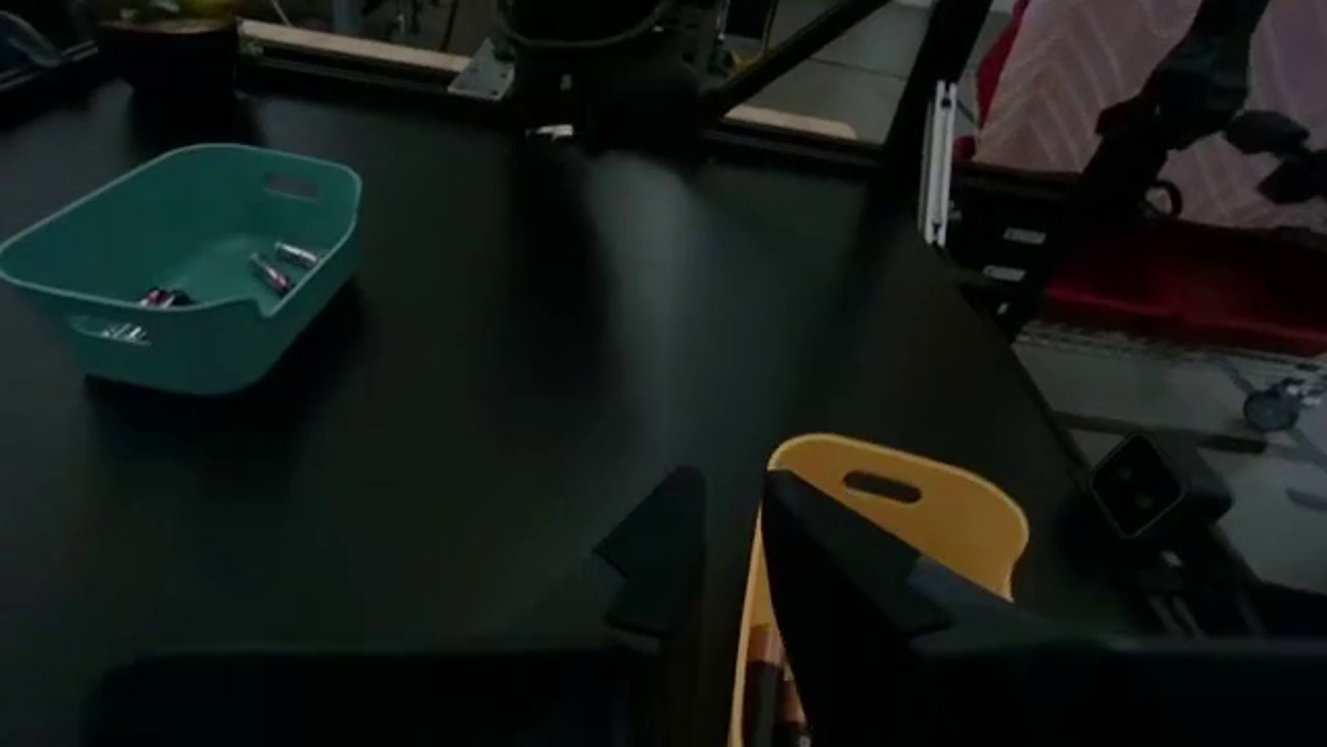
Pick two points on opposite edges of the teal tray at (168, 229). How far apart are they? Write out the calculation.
Real size ~ 16.2 cm
Opposite edges: (70, 343), (359, 186)
Size in the image = sqrt((359 - 70)**2 + (343 - 186)**2) = 329 px
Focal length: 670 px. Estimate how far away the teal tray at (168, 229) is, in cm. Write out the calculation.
Distance from the camera = focal length * real size / size in the image = 670 * 16.2 / 329 = 33.0 cm
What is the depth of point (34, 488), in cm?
26.8
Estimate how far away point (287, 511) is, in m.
0.280
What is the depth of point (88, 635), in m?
0.230
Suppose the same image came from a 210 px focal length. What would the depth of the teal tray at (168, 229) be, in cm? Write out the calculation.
Distance from the camera = focal length * real size / size in the image = 210 * 16.2 / 329 = 10.3 cm
